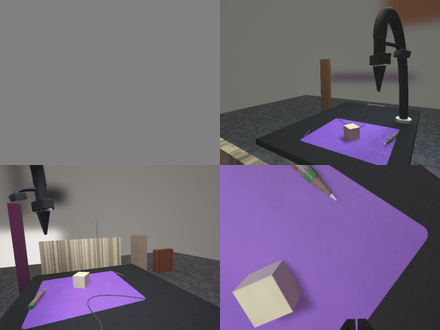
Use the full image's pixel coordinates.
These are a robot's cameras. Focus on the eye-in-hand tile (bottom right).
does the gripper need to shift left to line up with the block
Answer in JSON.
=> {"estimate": true}
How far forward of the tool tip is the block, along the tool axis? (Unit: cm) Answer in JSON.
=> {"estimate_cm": 18.6}
